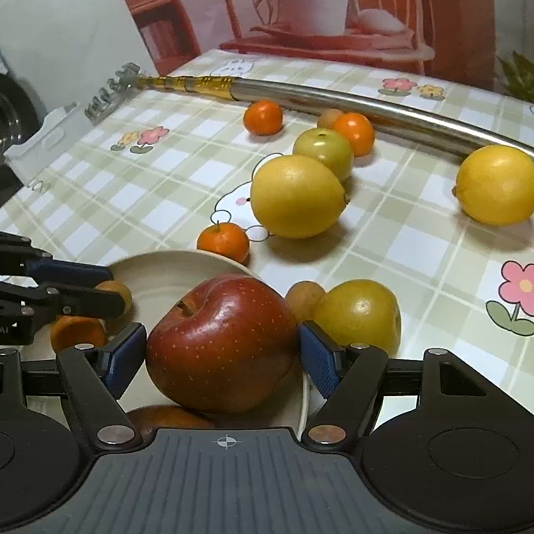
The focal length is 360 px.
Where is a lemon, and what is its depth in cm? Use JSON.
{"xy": [499, 181], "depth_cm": 17.2}
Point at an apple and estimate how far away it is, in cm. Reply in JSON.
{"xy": [221, 350], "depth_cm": 11.9}
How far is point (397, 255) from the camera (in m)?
0.216
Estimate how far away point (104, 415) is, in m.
0.063
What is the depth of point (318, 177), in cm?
21.7
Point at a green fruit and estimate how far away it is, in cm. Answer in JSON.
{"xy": [360, 311], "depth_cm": 15.4}
